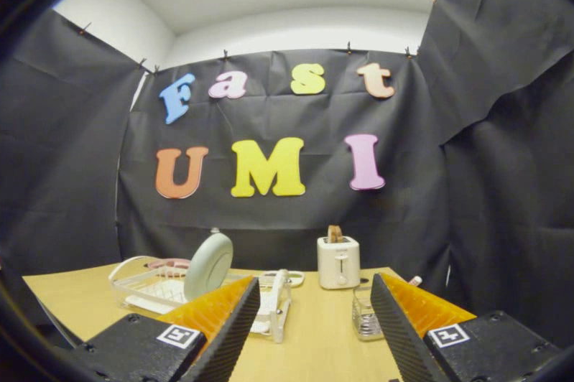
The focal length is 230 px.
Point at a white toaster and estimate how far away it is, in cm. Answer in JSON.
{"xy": [338, 261], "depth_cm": 63.9}
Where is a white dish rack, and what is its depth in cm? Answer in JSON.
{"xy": [154, 290], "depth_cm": 43.1}
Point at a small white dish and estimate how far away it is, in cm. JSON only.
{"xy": [297, 279], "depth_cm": 71.5}
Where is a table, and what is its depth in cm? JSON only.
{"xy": [312, 354], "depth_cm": 27.3}
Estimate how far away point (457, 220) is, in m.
0.913
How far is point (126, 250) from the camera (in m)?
0.868
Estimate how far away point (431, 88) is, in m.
1.057
